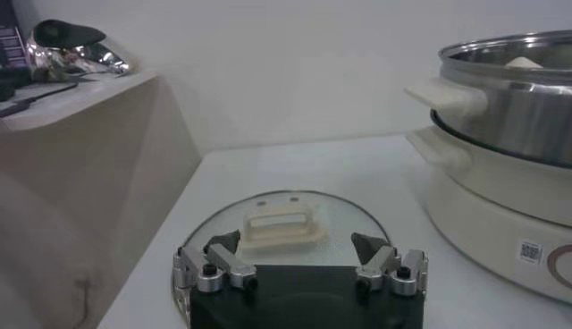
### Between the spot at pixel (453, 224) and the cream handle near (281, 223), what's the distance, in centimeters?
~20.7 cm.

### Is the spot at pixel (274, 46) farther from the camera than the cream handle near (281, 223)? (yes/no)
Yes.

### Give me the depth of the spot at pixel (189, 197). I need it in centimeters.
~53.7 cm.

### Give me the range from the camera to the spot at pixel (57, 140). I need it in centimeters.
~72.4 cm.

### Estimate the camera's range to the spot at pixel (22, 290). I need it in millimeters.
~980 mm.

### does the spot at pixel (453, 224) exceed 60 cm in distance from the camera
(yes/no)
No.

